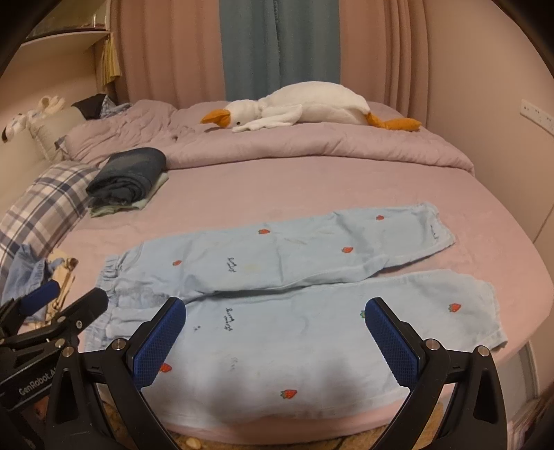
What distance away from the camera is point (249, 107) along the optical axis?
80.5 centimetres

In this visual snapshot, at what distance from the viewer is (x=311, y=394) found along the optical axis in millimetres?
185

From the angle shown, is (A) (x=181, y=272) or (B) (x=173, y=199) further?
(B) (x=173, y=199)

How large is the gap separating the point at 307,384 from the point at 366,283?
16.4cm

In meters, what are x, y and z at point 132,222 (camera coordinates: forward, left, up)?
(0.455, 0.362, 0.038)

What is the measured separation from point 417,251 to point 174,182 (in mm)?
654

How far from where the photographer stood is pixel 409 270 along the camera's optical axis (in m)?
0.302

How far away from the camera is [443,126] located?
1032 millimetres

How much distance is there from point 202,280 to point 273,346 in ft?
0.415

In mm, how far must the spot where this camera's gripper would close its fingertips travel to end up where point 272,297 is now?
163

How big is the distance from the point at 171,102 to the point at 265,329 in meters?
1.598

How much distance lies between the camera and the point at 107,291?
266 mm

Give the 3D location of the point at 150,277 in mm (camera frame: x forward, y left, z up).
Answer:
(290, 195, -63)

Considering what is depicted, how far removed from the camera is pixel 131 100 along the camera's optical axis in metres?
1.078

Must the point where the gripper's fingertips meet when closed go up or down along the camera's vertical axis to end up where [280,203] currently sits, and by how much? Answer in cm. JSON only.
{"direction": "up", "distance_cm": 10.9}

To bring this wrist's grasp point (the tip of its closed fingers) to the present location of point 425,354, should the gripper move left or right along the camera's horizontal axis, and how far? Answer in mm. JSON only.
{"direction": "right", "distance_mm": 56}

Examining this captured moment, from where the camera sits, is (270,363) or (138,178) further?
(138,178)

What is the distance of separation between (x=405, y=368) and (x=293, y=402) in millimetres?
175

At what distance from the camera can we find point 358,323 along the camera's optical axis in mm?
247

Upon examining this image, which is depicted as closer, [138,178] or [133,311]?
[133,311]

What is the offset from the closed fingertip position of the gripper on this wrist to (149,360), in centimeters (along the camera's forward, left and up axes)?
(-6.3, 5.3, -1.4)

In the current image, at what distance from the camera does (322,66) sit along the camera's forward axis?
1.039 metres

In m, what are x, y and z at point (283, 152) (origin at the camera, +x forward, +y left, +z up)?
(0.641, -0.026, 0.266)

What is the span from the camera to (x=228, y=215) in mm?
444

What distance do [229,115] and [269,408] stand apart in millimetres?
926

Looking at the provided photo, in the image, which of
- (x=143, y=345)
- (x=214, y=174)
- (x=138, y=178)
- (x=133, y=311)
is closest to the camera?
(x=143, y=345)

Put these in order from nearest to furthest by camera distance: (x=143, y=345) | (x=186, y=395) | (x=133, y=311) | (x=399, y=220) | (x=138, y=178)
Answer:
(x=143, y=345) → (x=186, y=395) → (x=133, y=311) → (x=399, y=220) → (x=138, y=178)
